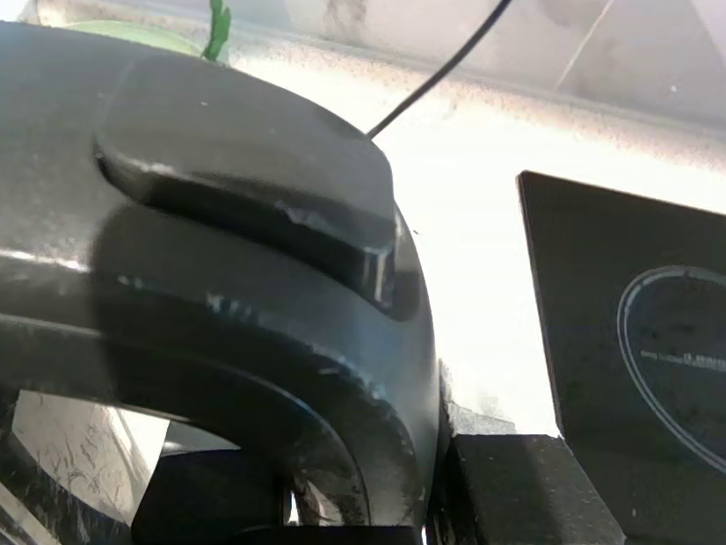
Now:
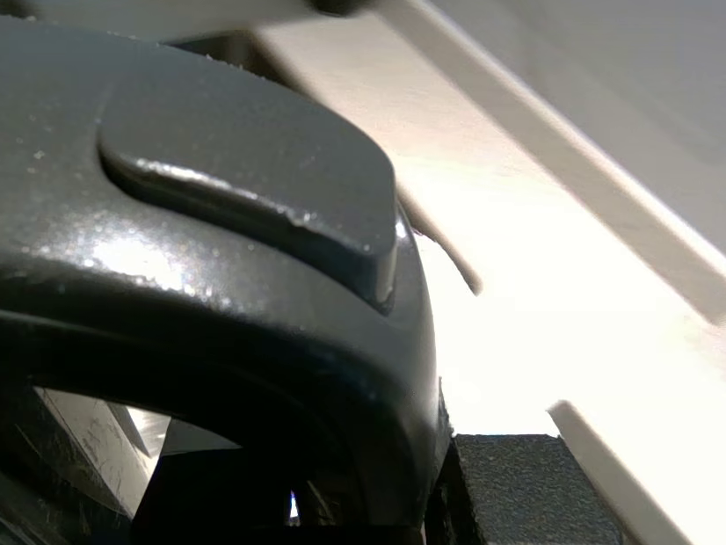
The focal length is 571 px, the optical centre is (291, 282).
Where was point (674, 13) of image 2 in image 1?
out of view
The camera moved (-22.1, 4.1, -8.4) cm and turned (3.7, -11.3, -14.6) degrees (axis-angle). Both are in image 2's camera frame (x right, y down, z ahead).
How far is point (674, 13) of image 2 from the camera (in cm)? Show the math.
In image 1: out of view, so can't triangulate
Depth ≈ 53.6 cm
